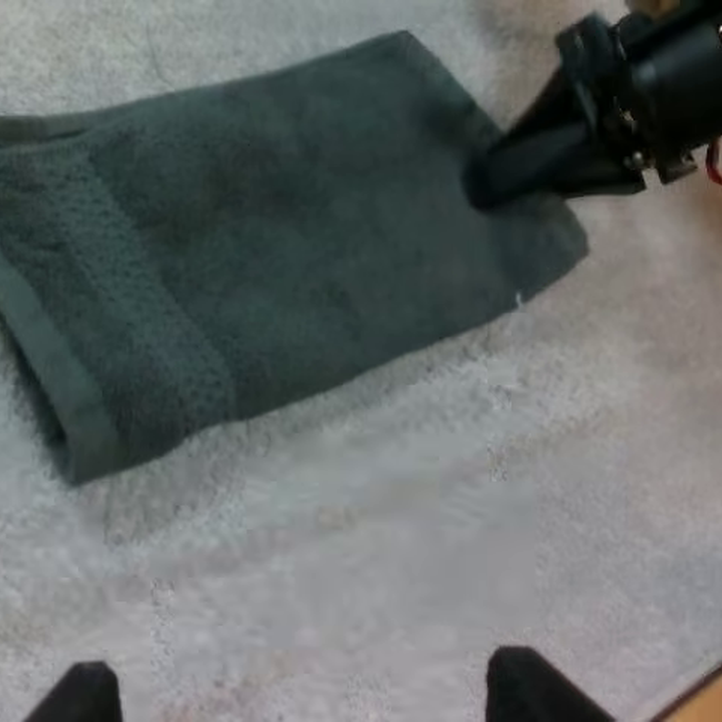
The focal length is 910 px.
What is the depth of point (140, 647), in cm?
28.6
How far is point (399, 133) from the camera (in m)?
0.401
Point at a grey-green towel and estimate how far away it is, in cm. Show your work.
Pixel: (197, 256)
Endpoints: (205, 87), (323, 390)
Span in the image = √((323 - 205)² + (390 - 87)²) = 325 px
Real span ≈ 12.7 cm
Depth = focal length · real span / span in the image = 910 · 12.7 / 325 = 35.6 cm
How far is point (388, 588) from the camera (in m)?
0.337
